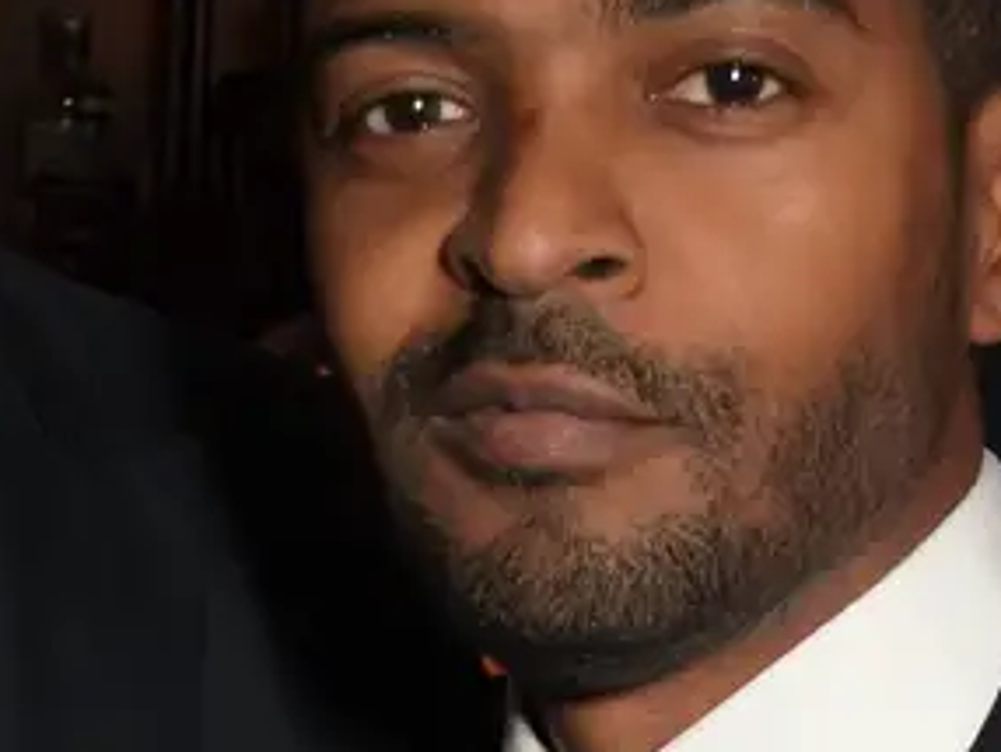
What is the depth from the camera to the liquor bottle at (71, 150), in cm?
385.5
